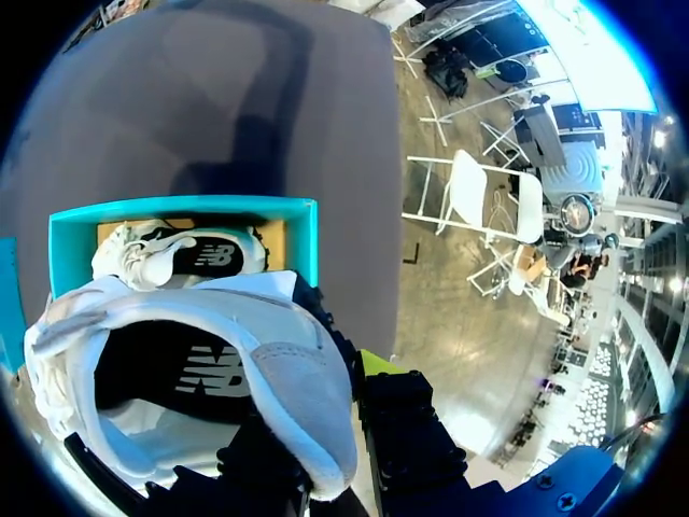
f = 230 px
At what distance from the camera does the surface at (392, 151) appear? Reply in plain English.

Seen from the camera, the surface at (392, 151) lies at a depth of 17.2in.

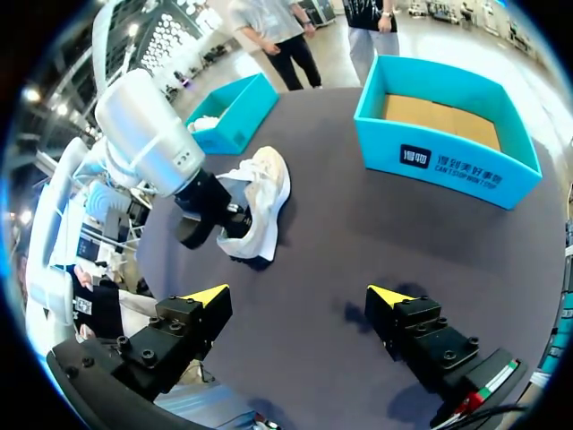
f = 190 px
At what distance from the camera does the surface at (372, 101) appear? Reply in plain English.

Seen from the camera, the surface at (372, 101) lies at a depth of 12.5in.

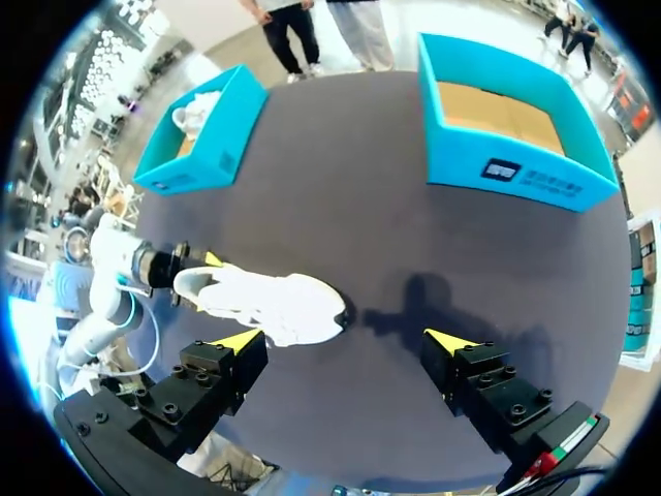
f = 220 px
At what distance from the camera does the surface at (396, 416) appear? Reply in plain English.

Seen from the camera, the surface at (396, 416) lies at a depth of 11.1in.

